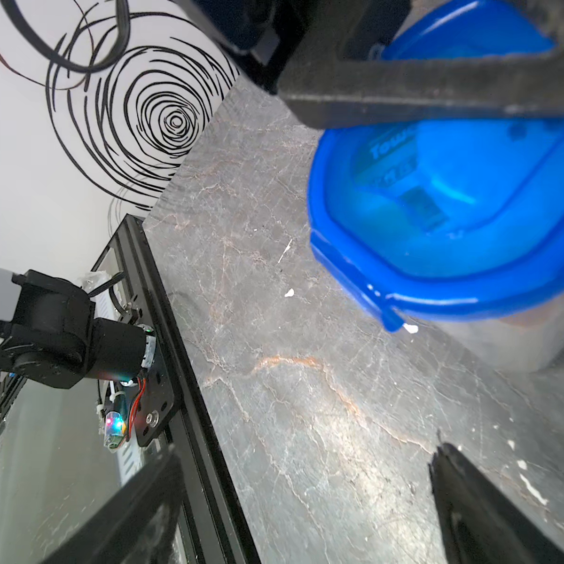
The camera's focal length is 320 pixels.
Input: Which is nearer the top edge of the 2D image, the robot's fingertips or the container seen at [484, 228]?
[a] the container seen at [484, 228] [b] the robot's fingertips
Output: a
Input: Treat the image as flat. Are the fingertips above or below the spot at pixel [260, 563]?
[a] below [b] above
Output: b
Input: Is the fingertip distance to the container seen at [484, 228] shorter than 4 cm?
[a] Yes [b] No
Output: b
